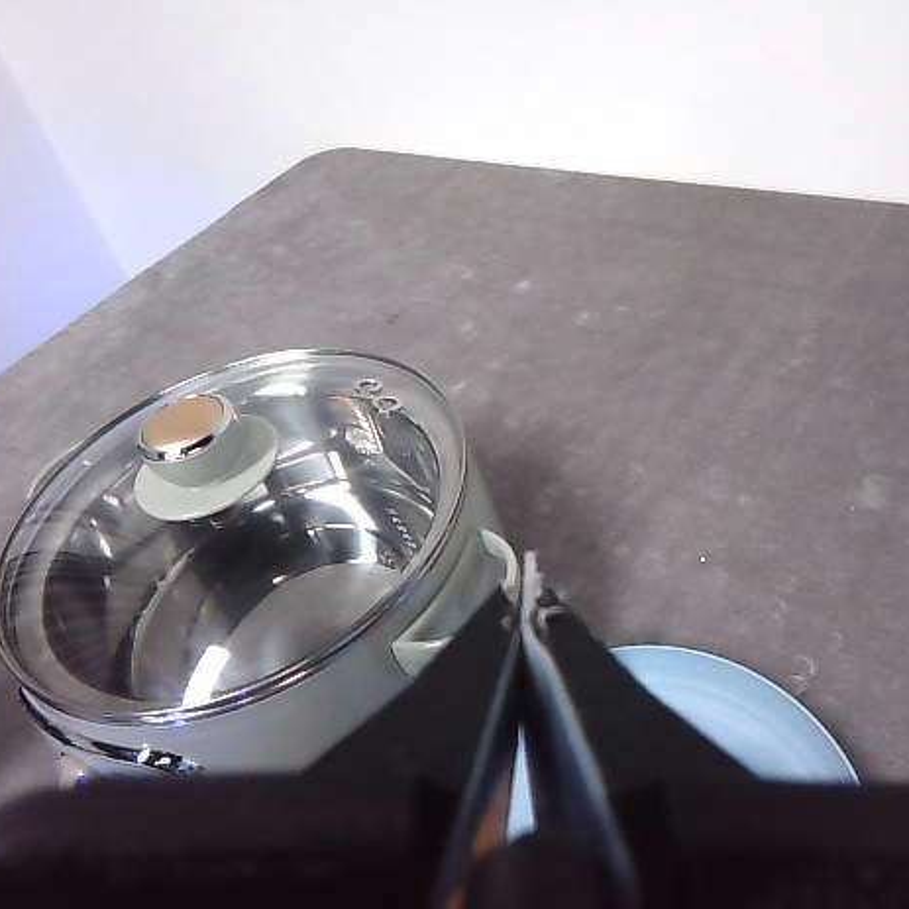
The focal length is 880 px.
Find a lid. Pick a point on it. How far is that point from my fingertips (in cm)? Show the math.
Where the fingertips would meet: at (523, 606), depth ≈ 13.4 cm
Lid: at (301, 476), depth ≈ 51.5 cm
Forward = object depth − fingertip depth = 51.5 − 13.4 = 38.1 cm
Right of the fingertips ≈ -13.0 cm
Down from the fingertips ≈ -0.2 cm
Distance = √(forward² + right² + down²) = √(38.1² + (-13.0)² + (-0.2)²) = 40.3 cm
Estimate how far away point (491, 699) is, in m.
0.09
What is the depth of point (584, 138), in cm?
89.9
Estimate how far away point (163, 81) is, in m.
1.20
